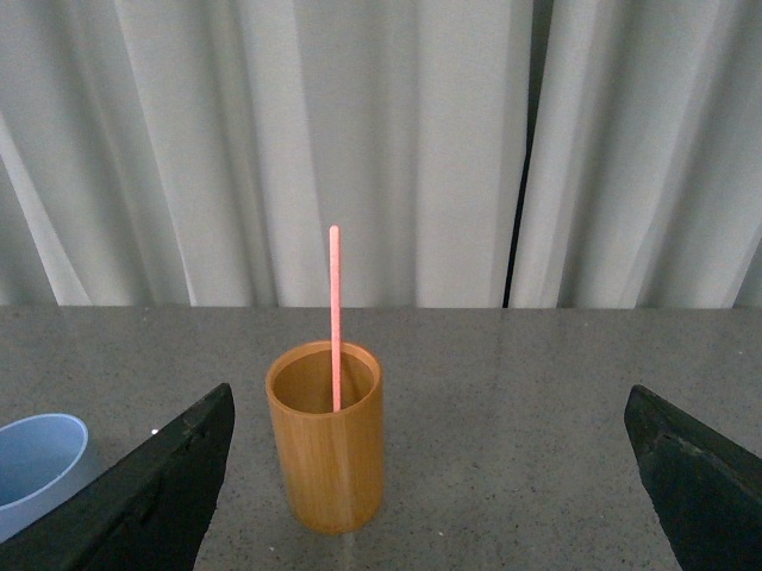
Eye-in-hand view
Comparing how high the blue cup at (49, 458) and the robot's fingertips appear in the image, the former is lower.
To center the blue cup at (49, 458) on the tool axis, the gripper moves 9.9 in to the left and 8.1 in down.
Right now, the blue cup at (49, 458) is 14.2 in from the gripper tips.
